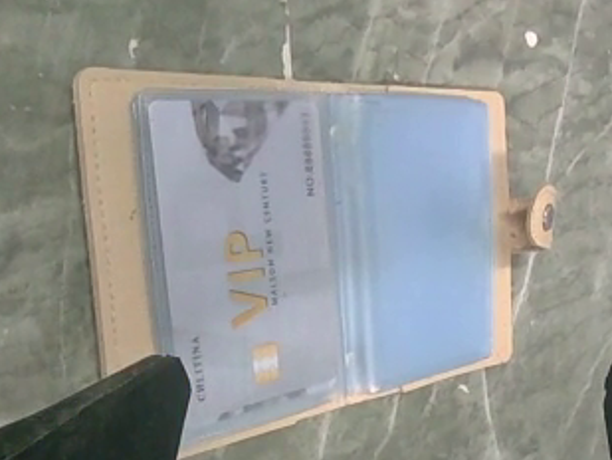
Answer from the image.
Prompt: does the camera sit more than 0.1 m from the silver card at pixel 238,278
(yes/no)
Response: Yes.

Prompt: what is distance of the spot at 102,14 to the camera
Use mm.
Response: Approximately 210 mm.

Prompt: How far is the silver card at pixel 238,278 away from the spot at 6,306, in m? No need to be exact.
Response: Approximately 0.06 m.

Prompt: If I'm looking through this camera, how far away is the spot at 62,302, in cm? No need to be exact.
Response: Approximately 21 cm.

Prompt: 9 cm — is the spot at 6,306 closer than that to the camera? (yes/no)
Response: No.

